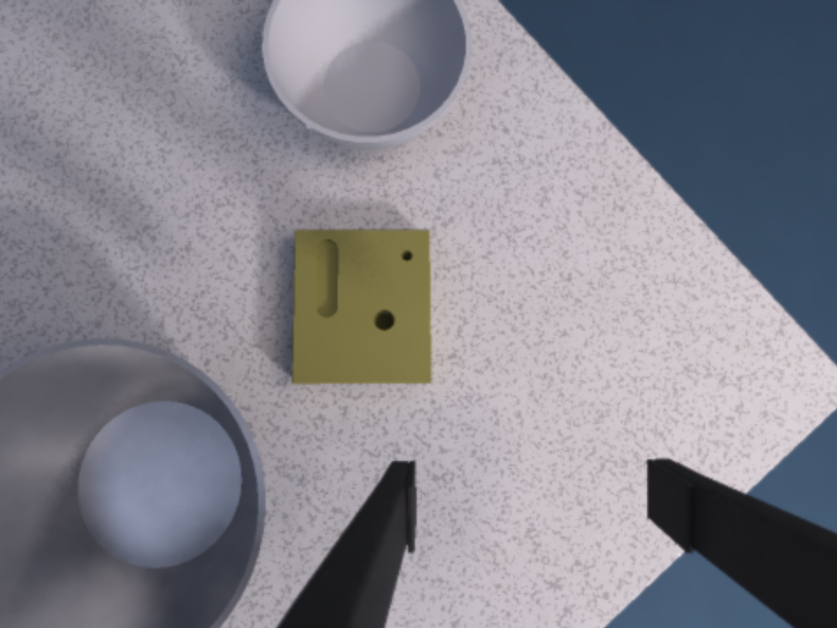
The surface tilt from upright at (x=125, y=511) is 90°.
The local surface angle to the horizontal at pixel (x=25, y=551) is 63°.
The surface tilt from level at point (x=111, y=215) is 0°.
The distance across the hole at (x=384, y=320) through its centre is 0.4 inches.
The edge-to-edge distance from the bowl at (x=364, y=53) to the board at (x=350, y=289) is 1.6 inches.
